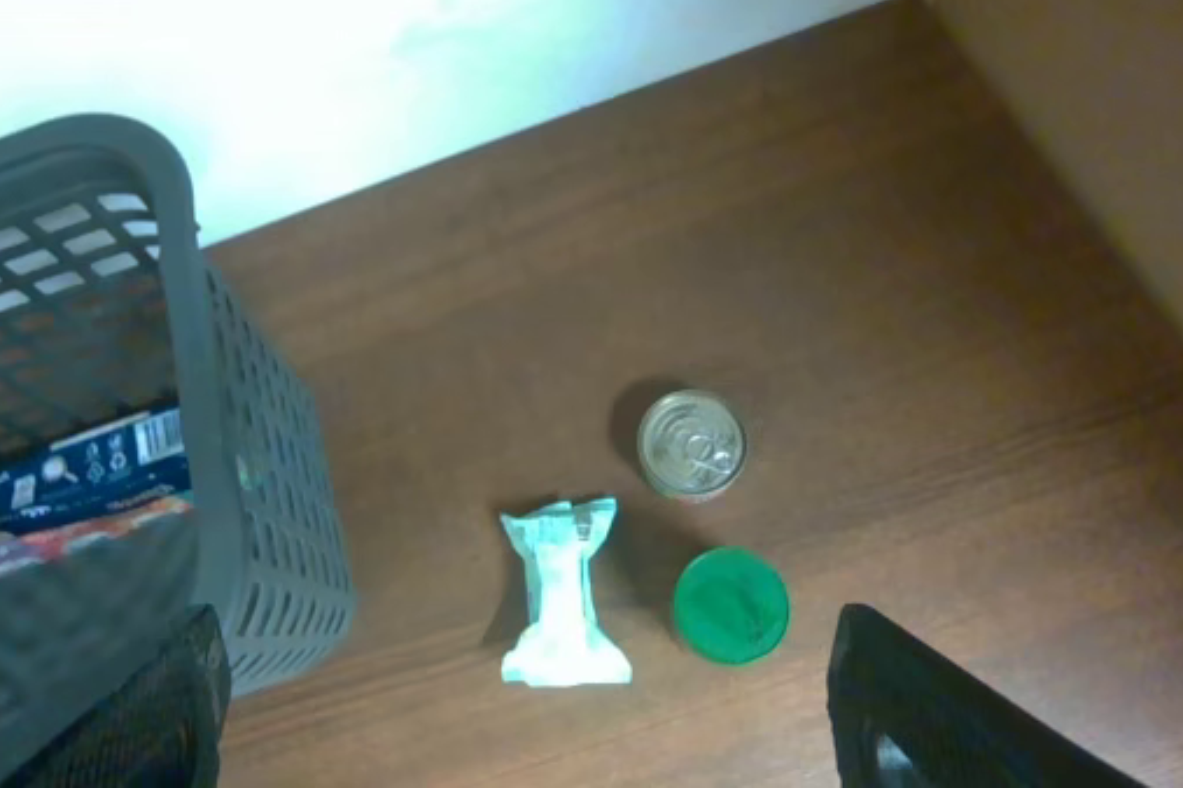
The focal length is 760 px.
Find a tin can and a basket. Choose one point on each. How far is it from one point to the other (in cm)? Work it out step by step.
Tin can: at (691, 437), depth ≈ 52.9 cm
Basket: at (17, 311), depth ≈ 46.4 cm
Difference in the image plane ≈ 43.8 cm
Depth difference = 52.9 − 46.4 = 6.5 cm
Total distance = √(difference in the image plane² + depth difference²) = √(43.8² + 6.5²) = 44.3 cm
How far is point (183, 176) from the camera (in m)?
0.36
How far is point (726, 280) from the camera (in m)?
0.60
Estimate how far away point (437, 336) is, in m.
0.62
